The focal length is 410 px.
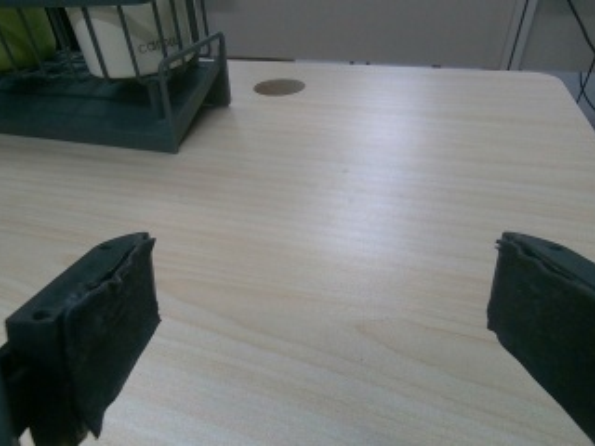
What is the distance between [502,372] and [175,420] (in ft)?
0.37

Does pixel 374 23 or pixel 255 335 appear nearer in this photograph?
pixel 255 335

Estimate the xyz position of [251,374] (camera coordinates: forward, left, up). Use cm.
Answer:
(14.4, 1.6, -5.4)

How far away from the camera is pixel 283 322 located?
0.16m

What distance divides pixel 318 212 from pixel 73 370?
17.1 cm

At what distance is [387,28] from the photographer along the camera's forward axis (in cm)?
144.6

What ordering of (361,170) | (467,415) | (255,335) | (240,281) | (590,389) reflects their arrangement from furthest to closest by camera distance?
(361,170) → (240,281) → (255,335) → (467,415) → (590,389)

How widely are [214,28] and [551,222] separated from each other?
170.0cm

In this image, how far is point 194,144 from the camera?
11.65 inches

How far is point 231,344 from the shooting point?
154 millimetres

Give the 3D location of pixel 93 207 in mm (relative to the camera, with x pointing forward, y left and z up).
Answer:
(234, 120, 9)

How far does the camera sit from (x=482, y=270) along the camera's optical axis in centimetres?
18.3

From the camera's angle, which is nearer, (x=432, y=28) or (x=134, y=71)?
(x=134, y=71)

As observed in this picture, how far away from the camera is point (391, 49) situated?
1484 mm

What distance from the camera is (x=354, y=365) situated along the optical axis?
146 mm

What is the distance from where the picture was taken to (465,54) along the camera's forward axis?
4.636 feet

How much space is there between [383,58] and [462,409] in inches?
61.55

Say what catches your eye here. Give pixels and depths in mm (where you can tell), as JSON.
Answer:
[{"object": "wire rack", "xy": [77, 103]}, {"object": "tabletop", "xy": [356, 231], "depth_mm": 207}]
